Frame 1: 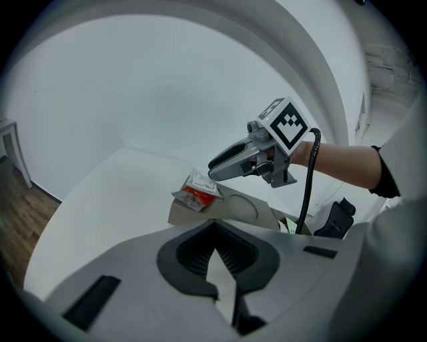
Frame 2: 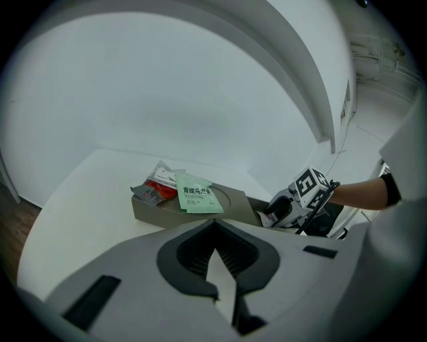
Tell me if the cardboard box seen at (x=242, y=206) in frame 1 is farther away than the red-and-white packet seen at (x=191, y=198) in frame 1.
Yes
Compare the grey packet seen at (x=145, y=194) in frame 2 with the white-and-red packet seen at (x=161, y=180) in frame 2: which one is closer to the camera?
The grey packet
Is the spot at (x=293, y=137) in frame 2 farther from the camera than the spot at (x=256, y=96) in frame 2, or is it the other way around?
The spot at (x=293, y=137) in frame 2
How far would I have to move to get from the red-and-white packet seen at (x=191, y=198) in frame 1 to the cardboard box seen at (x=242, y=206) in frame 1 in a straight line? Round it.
0.13 meters
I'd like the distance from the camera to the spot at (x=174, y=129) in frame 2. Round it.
0.38 meters
